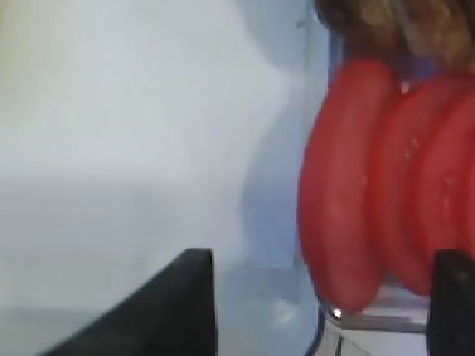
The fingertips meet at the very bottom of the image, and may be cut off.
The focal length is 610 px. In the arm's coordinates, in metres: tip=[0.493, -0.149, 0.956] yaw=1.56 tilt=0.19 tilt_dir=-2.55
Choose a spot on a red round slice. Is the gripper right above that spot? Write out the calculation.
Red round slice: at (406, 126)
Going straight down, the gripper lands at: (344, 238)
Error right in the picture: about 0.018 m
Error up in the picture: about 0.029 m
Picture right, in the arm's axes = (cos(yaw), sin(yaw)) = (cos(1.56), sin(1.56)) = (0.011, 1.000)
Picture up, in the arm's axes = (-sin(yaw), cos(yaw)) = (-1.000, 0.011)
Move = error right * picture right + error up * picture up = 0.018 * (0.011, 1.000) + 0.029 * (-1.000, 0.011) = (-0.029, 0.018) m
Target = tip + move = (0.493, -0.149) + (-0.029, 0.018) = (0.464, -0.131) m
Length of the move = sqrt((-0.029)^2 + 0.018^2) = 0.034 m
Lined up (within 0.02 m)? 0.034 >= 0.02, so no
